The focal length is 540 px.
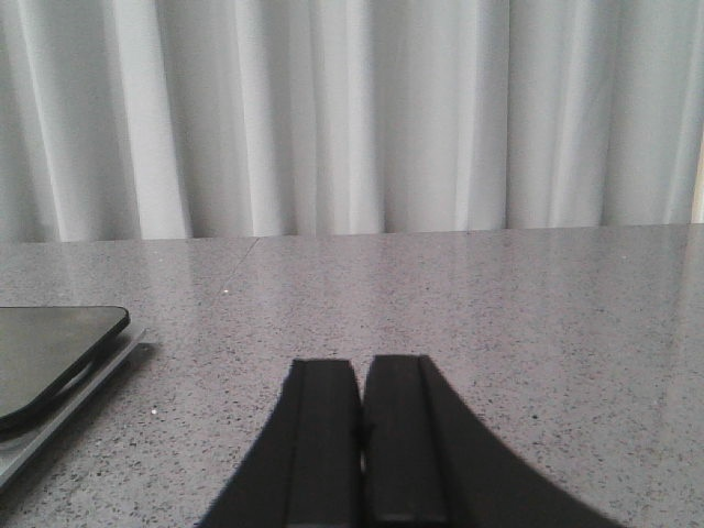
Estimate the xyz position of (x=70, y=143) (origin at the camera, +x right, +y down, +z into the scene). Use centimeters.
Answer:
(-35.5, -13.8, 69.8)

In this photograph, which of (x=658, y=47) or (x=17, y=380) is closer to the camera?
(x=17, y=380)

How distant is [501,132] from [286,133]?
0.886ft

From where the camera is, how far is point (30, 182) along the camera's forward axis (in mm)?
752

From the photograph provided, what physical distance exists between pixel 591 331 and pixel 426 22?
16.51 inches

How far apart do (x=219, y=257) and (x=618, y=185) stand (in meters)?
0.509

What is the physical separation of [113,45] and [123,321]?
0.442 meters

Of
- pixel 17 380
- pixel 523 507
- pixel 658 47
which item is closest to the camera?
pixel 523 507

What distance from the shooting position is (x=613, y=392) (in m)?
0.345

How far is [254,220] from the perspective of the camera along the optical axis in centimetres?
71.9

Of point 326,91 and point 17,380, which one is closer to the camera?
point 17,380

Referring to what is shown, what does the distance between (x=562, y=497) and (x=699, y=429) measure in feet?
1.010

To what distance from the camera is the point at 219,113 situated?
2.291 ft

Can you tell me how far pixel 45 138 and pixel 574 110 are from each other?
0.654 meters

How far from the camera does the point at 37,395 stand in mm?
293

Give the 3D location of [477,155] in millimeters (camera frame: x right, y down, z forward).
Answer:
(162, -120, 682)

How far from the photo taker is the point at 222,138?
70.8cm

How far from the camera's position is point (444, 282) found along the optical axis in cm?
53.0

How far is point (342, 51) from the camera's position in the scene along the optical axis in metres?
0.658

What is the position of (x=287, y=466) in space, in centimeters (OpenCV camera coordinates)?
(-0.8, 2.9, 7.4)

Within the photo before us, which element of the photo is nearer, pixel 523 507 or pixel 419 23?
pixel 523 507

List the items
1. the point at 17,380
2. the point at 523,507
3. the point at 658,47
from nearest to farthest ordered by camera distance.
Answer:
the point at 523,507 → the point at 17,380 → the point at 658,47

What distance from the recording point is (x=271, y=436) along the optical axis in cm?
8.1
